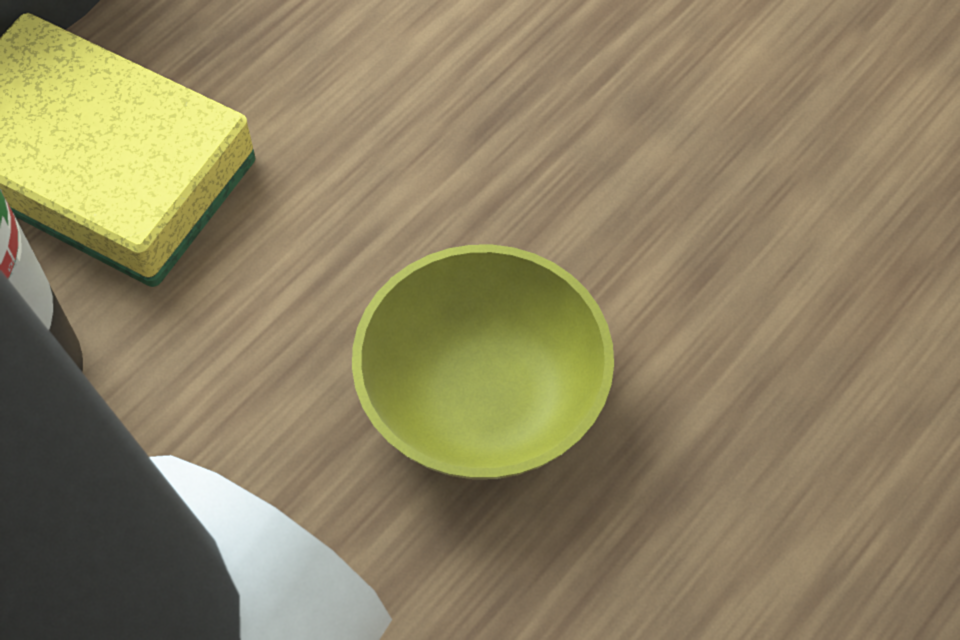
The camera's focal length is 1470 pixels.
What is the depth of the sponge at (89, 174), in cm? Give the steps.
Real size ≈ 6.9 cm
Edges: (58, 238), (143, 67)
Size in the image = √((143 - 58)² + (238 - 67)²) = 191 px
Depth = focal length · real size / size in the image = 1470 · 6.9 / 191 = 53.1 cm
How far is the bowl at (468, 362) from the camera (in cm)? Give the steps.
Real size ≈ 8.4 cm
Edges: (352, 362), (613, 362)
Size in the image = 613 - 352 = 261 px
Depth = focal length · real size / size in the image = 1470 · 8.4 / 261 = 47.3 cm
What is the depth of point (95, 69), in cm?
53.1
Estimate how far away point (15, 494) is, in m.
0.220
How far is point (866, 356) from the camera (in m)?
0.502
